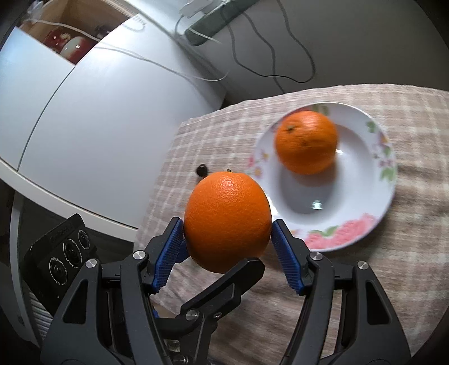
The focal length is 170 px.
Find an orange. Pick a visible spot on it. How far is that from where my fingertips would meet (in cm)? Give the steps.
Where the fingertips would meet: pixel (227, 225), depth ~ 12.9 cm
Orange: pixel (227, 219), depth ~ 9.8 cm
Ahead = object depth - fingertip depth = 9.8 - 12.9 = -3.1 cm
Right of the fingertips ~ 0.0 cm
Down from the fingertips ~ -1.2 cm
Distance = sqrt(ahead**2 + right**2 + down**2) = sqrt((-3.1)**2 + 0.0**2 + (-1.2)**2) = 3.3 cm
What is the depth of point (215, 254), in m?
0.10
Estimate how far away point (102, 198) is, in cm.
36.3
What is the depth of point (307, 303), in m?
0.05
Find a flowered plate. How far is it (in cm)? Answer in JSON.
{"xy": [351, 233], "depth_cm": 11.5}
